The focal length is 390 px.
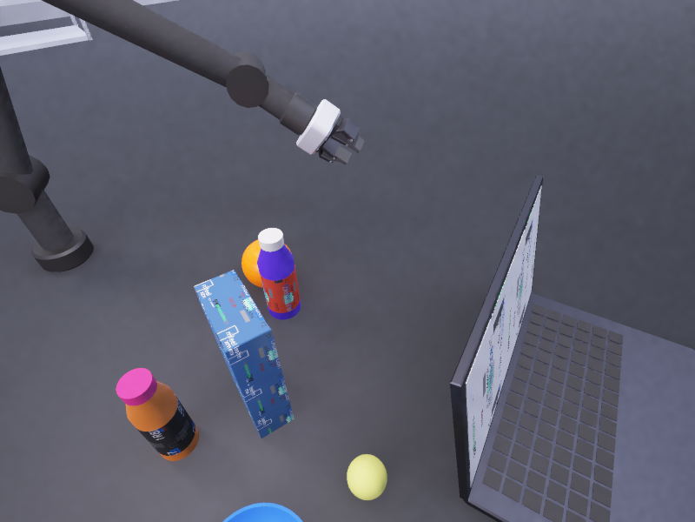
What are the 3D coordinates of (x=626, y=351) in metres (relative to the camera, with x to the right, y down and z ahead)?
(0.354, 0.114, 0.490)

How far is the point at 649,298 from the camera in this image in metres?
0.57

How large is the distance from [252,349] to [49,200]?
483 millimetres

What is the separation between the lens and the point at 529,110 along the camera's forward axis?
1057mm

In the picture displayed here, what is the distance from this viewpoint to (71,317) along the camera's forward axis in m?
0.56

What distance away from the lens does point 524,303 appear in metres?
0.50

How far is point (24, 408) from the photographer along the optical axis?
0.46 m

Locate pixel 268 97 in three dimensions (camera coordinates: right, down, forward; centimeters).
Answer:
(-11.9, -24.6, 58.0)

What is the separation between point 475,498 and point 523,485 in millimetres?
51

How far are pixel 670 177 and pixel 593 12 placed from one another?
5.126 feet

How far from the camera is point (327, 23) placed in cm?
180.7

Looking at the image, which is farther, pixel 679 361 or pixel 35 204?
pixel 35 204

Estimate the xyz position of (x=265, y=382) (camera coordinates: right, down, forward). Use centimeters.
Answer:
(-7.8, 11.6, 37.0)

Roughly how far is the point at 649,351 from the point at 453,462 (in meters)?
0.30

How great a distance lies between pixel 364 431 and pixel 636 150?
0.90m

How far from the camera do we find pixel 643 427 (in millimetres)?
421

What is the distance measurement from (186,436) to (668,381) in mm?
554

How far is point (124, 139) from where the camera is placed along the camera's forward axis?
0.97 metres

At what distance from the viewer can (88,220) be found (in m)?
0.73

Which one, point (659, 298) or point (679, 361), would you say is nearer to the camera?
point (679, 361)
